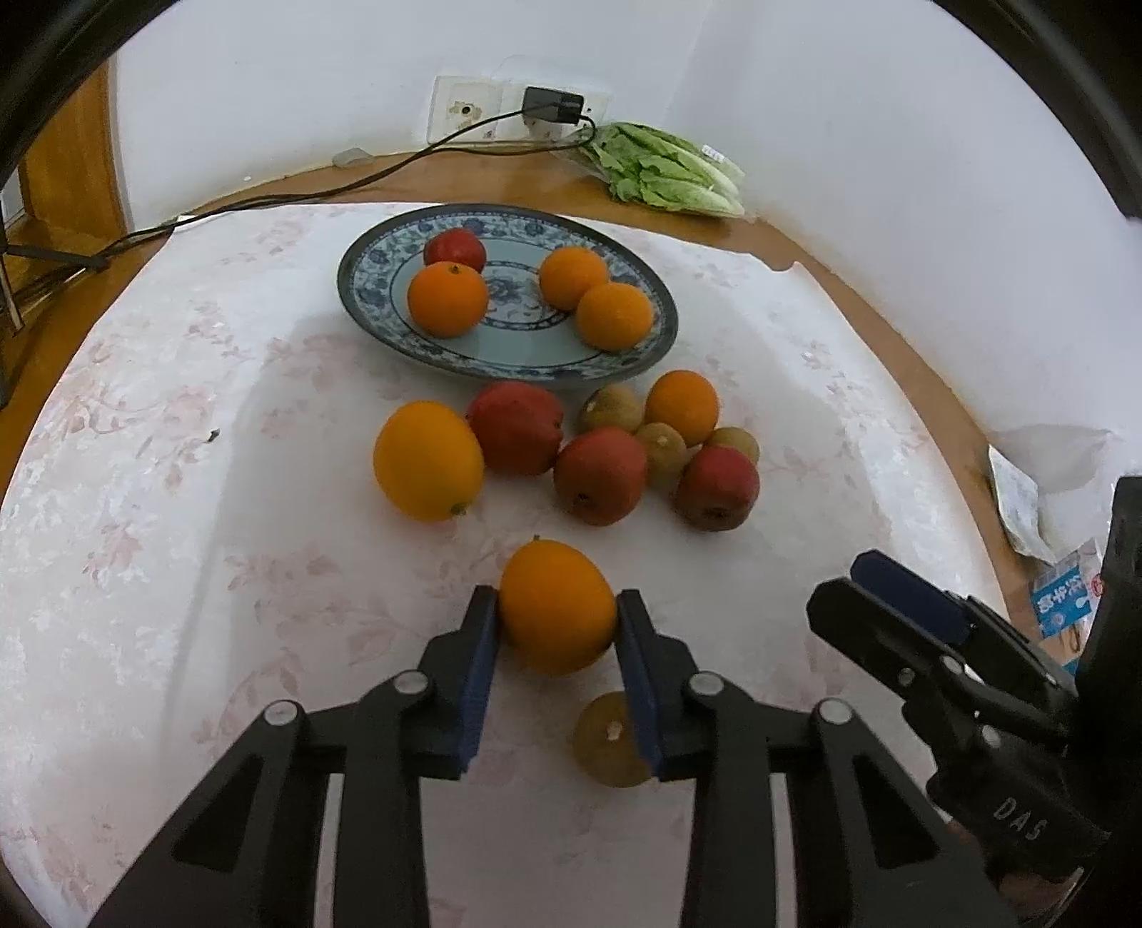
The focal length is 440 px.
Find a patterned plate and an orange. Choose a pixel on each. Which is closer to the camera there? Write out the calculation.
Patterned plate: at (525, 340), depth ≈ 19.4 cm
Orange: at (557, 604), depth ≈ 10.5 cm
Compare the depths: 10.5 < 19.4
Closer to the camera: orange
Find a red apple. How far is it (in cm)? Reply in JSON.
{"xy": [719, 485], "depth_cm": 14.7}
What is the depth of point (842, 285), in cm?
46.3
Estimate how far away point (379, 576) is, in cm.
12.6
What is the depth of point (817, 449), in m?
0.217
